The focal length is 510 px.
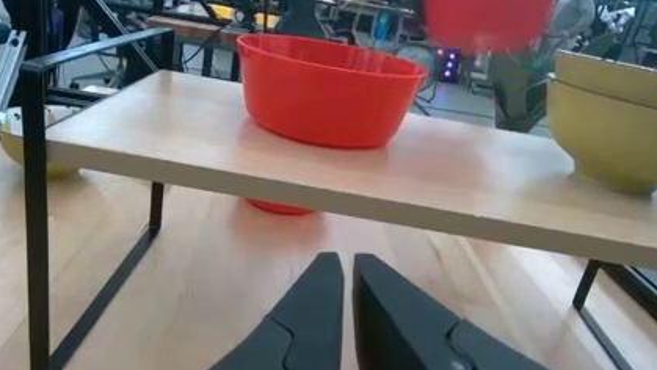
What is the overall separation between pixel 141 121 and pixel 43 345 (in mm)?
139

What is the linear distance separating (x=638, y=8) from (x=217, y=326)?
336.4cm

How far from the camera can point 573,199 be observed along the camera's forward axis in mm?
296

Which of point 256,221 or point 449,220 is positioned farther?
point 256,221

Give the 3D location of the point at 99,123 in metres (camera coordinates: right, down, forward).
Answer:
(-0.124, -0.034, 0.270)

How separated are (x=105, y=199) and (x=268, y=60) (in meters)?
0.30

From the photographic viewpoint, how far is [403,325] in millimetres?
74

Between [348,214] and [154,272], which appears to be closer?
[348,214]

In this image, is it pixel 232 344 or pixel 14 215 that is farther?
pixel 14 215

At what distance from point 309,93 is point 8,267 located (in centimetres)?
27.7

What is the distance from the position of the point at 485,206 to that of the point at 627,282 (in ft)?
1.24

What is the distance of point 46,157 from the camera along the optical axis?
0.23 meters

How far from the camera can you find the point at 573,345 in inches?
16.77

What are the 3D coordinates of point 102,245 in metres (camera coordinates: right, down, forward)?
(-0.194, 0.052, 0.423)

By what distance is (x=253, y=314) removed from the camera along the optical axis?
0.38 metres

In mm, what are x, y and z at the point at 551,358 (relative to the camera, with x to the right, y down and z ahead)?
(174, 136, 403)

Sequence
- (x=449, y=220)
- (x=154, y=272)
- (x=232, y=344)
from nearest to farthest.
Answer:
(x=449, y=220), (x=232, y=344), (x=154, y=272)

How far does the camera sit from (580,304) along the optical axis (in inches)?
19.32

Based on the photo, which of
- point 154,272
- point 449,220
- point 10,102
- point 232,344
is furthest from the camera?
point 10,102

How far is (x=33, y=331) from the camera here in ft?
0.88

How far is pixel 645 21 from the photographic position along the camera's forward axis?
297.2 cm

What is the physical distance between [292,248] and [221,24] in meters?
1.90

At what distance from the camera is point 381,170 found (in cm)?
28.5
